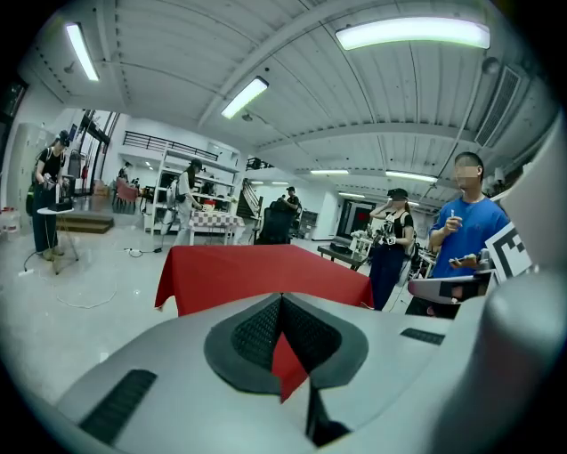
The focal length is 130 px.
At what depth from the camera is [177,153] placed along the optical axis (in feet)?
7.156

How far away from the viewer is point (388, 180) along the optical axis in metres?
3.597

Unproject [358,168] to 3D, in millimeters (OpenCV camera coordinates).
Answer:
(2298, -1792, 3633)

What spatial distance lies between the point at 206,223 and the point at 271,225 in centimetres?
106.2

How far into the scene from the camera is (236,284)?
358 mm

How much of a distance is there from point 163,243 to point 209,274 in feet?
8.493

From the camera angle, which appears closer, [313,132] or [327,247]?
[327,247]

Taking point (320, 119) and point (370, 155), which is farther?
point (370, 155)

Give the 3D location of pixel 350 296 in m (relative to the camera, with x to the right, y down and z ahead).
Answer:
(0.235, 0.245, 0.412)

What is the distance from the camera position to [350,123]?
191.7cm

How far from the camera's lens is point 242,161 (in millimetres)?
3663

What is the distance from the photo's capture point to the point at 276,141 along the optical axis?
3270 millimetres

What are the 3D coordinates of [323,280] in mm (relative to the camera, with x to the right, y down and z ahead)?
(162, 218, 508)

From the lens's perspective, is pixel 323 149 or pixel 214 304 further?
pixel 323 149

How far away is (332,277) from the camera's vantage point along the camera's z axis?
1.831ft

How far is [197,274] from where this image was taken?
1.128 feet

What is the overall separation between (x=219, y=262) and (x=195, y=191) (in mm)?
2968

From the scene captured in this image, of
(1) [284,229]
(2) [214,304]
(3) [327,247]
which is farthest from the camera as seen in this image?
(1) [284,229]

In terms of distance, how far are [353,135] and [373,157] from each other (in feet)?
3.970

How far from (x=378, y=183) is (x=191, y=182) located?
5.502 meters

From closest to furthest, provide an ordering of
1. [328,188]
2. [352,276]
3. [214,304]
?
[214,304] → [352,276] → [328,188]

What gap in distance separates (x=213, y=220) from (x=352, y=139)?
3.108 m

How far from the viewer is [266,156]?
161.89 inches
